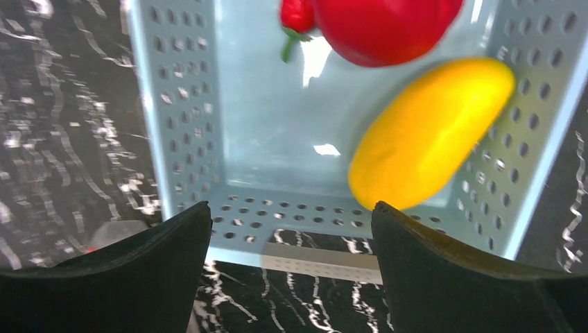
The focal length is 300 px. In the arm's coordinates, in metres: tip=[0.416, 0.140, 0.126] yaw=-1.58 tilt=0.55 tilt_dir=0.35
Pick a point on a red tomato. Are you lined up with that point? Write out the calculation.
Red tomato: at (385, 27)
Spot straight below the gripper: (317, 148)
Gap right in the picture ≈ 0.038 m
Gap up in the picture ≈ 0.082 m
Picture right, in the arm's axes = (cos(yaw), sin(yaw)) = (cos(-1.58), sin(-1.58)) = (-0.009, -1.000)
Picture up, in the arm's axes = (-sin(yaw), cos(yaw)) = (1.000, -0.009)
Move = gap right × picture right + gap up × picture up = 0.038 × (-0.009, -1.000) + 0.082 × (1.000, -0.009) = (0.082, -0.039) m
Goal = tip + move = (0.416, 0.140) + (0.082, -0.039) = (0.498, 0.101) m
Distance to move = √(0.082² + (-0.039)²) = 0.091 m
Lined up (within 0.02 m)? 0.091 ≥ 0.02, so no
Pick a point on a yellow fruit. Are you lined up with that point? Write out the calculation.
Yellow fruit: at (430, 132)
Spot straight below the gripper: (317, 148)
Gap right in the picture ≈ 0.071 m
Gap up in the picture ≈ 0.030 m
Picture right, in the arm's axes = (cos(yaw), sin(yaw)) = (cos(-1.58), sin(-1.58)) = (-0.009, -1.000)
Picture up, in the arm's axes = (-sin(yaw), cos(yaw)) = (1.000, -0.009)
Move = gap right × picture right + gap up × picture up = 0.071 × (-0.009, -1.000) + 0.030 × (1.000, -0.009) = (0.029, -0.071) m
Goal = tip + move = (0.416, 0.140) + (0.029, -0.071) = (0.445, 0.069) m
Distance to move = √(0.029² + (-0.071)²) = 0.077 m
Lined up (within 0.02 m)? 0.077 ≥ 0.02, so no
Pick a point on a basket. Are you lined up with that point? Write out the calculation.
Basket: at (249, 139)
Spot straight below the gripper: (317, 148)
Gap right in the picture ≈ -0.057 m
Gap up in the picture ≈ 0.004 m
Picture right, in the arm's axes = (cos(yaw), sin(yaw)) = (cos(-1.58), sin(-1.58)) = (-0.009, -1.000)
Picture up, in the arm's axes = (-sin(yaw), cos(yaw)) = (1.000, -0.009)
Move = gap right × picture right + gap up × picture up = -0.057 × (-0.009, -1.000) + 0.004 × (1.000, -0.009) = (0.005, 0.057) m
Goal = tip + move = (0.416, 0.140) + (0.005, 0.057) = (0.421, 0.197) m
Distance to move = √(0.005² + 0.057²) = 0.057 m
Lined up (within 0.02 m)? 0.057 ≥ 0.02, so no
